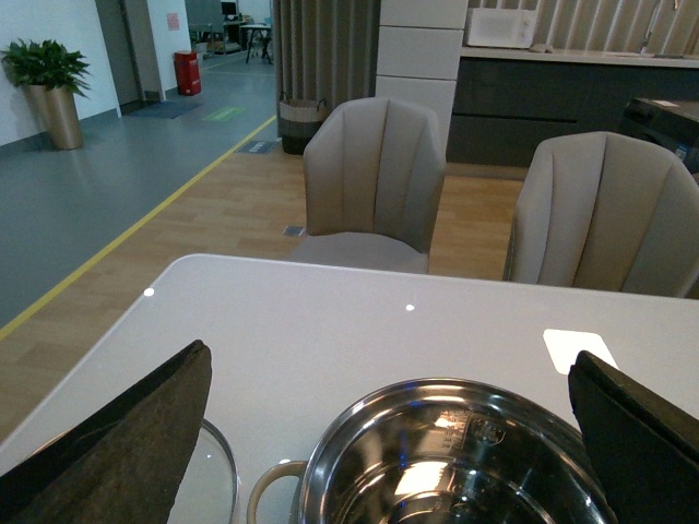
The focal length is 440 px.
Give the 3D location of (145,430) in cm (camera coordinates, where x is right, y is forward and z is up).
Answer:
(-3.4, 7.3, -2.7)

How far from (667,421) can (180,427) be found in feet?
0.293

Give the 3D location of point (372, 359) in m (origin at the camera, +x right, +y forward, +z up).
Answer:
(0.034, 0.616, -0.129)

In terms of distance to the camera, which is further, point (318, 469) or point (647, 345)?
point (647, 345)

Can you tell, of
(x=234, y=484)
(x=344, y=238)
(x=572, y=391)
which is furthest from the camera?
(x=344, y=238)

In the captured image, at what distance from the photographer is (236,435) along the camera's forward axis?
0.498 metres

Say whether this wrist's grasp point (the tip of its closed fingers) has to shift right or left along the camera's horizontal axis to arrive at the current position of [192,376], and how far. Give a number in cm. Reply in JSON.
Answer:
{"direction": "left", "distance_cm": 4.1}

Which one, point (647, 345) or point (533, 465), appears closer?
point (533, 465)

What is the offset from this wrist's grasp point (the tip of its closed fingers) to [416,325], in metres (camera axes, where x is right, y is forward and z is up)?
(0.098, 0.583, -0.069)

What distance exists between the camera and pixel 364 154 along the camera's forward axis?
1.457 m

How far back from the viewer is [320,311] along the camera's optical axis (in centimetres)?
71.1

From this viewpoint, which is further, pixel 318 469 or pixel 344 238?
pixel 344 238

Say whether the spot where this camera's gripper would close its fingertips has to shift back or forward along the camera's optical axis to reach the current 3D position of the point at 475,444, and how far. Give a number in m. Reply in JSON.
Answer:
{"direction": "forward", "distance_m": 0.284}

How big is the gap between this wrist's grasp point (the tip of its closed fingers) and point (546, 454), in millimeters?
327

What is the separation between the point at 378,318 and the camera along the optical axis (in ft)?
2.294

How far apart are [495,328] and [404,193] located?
867 mm

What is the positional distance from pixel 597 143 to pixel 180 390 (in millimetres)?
1252

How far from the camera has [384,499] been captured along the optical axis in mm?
375

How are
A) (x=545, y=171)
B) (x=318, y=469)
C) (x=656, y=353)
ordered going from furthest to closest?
(x=545, y=171) > (x=656, y=353) > (x=318, y=469)

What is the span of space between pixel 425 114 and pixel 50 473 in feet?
4.568

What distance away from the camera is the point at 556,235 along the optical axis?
114.7 cm

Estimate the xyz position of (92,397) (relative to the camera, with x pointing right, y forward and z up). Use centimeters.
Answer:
(-32.0, 54.0, -16.2)

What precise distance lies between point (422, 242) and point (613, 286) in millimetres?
580

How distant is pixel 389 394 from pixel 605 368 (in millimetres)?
294

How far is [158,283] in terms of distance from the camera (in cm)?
77.6

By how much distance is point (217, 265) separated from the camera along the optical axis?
0.829 metres

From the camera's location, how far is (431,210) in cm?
141.3
